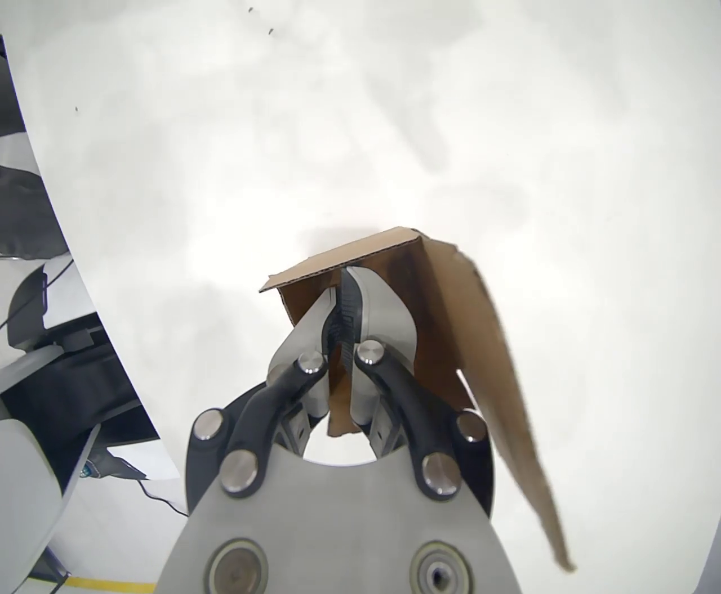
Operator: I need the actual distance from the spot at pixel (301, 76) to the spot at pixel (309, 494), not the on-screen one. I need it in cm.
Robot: approx 24.7 centimetres
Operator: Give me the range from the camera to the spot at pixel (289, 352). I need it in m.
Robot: Around 0.092 metres.
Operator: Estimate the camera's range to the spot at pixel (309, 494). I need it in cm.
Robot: Close to 5.6 centimetres.
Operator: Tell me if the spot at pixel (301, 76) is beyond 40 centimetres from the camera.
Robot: no
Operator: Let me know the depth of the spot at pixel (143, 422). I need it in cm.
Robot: 60.8 centimetres from the camera.
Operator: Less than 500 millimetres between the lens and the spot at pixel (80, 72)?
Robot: yes
